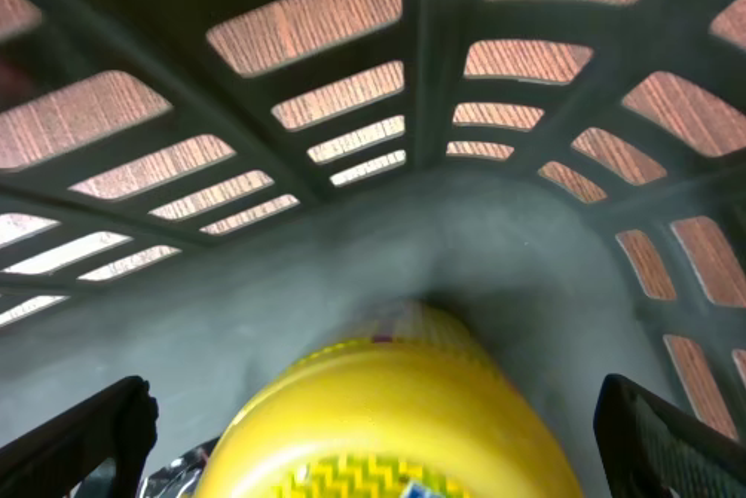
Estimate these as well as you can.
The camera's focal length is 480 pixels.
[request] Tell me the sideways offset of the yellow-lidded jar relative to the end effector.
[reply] The left/right gap between the gripper fingers and the yellow-lidded jar measures 0.3 centimetres to the right.
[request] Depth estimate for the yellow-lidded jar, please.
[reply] The distance between the lens and the yellow-lidded jar is 5.6 centimetres.
